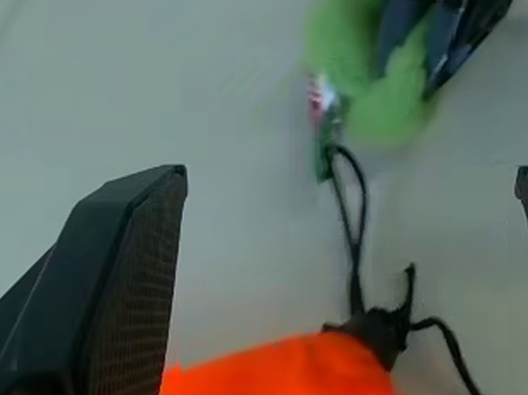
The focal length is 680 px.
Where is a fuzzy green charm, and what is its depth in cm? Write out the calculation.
Location: (385, 109)
Opposite edges: (310, 70), (426, 54)
Span in the image = √((426 − 310)² + (70 − 54)²) = 117 px
True span ≈ 4.0 cm
Depth = focal length × true span ÷ span in the image = 680 × 4.0 ÷ 117 = 23.2 cm
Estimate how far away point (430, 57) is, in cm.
22.5
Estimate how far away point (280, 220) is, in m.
0.217
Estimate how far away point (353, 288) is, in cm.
19.5
